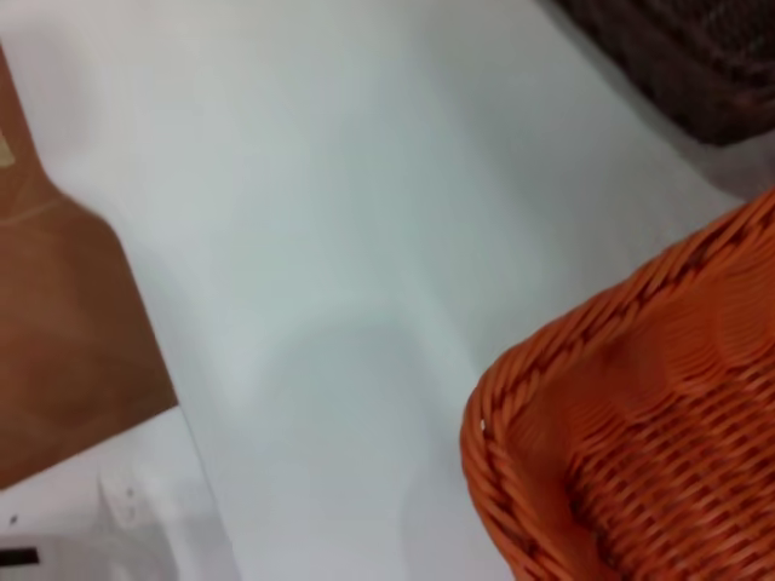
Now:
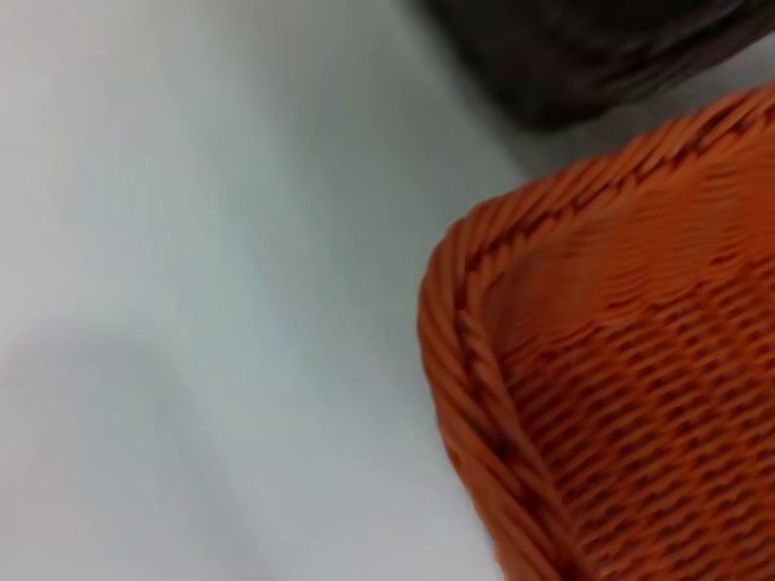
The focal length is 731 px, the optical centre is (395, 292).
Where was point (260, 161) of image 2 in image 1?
[474, 190]
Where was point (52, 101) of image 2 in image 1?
[319, 155]
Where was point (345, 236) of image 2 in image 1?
[546, 246]
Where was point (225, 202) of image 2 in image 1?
[448, 224]
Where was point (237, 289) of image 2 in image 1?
[460, 292]
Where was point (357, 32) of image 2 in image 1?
[551, 78]
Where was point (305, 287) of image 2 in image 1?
[514, 288]
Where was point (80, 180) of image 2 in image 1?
[341, 213]
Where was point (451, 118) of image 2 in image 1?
[636, 142]
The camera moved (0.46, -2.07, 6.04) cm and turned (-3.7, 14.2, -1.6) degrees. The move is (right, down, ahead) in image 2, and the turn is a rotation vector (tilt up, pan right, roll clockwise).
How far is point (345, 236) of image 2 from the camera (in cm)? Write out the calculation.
Same point in image 1: (546, 246)
Lens distortion: small
Without the rotation = (546, 246) rotated by (3.7, -14.2, 1.6) degrees = (365, 201)
Shift in y = 201 - 236 = -35 px
Pixels from centre = 201 - 292 = -91 px
Depth = (focal length × move down - pixels from centre × move ahead) / shift = (731 × (-2.07) - (-91) × 6.04) / (-35) = (-1513.17 - (-549.64)) / (-35) = -963.53 / (-35) = 27.5 cm
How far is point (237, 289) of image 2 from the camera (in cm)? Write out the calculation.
Same point in image 1: (460, 292)
Lens distortion: small
Without the rotation = (460, 292) rotated by (3.7, -14.2, 1.6) degrees = (278, 244)
Shift in y = 244 - 289 = -45 px
Pixels from centre = 244 - 292 = -48 px
Depth = (focal length × move down - pixels from centre × move ahead) / shift = (731 × (-2.07) - (-48) × 6.04) / (-45) = (-1513.17 - (-289.92)) / (-45) = -1223.25 / (-45) = 27.2 cm
